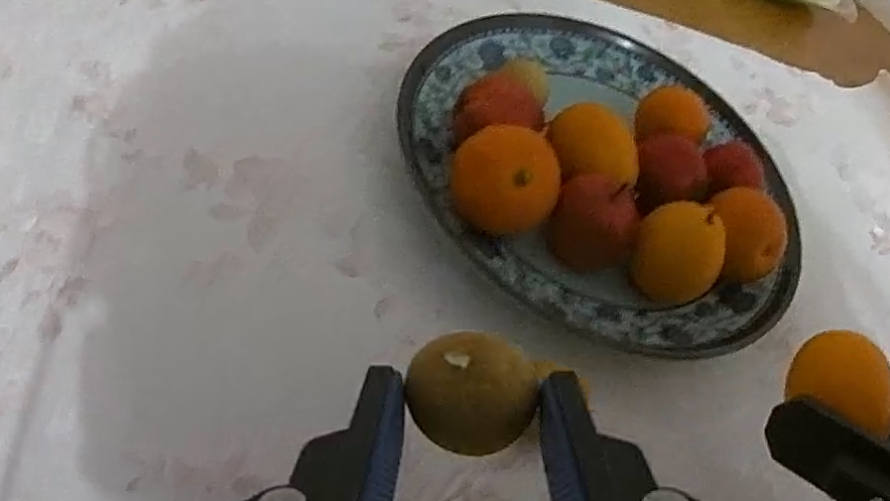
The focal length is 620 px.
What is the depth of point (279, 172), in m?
0.208
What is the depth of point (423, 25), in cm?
28.4
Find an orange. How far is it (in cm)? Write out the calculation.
Position in the image: (504, 169)
Edges: (450, 178), (560, 178)
Apparent size = 560 - 450 = 110 px
Actual size ≈ 3.5 cm
Distance = focal length × actual size / apparent size = 620 × 3.5 / 110 = 19.7 cm
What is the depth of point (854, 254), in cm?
27.0
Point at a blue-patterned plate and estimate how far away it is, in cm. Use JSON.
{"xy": [600, 65], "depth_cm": 28.7}
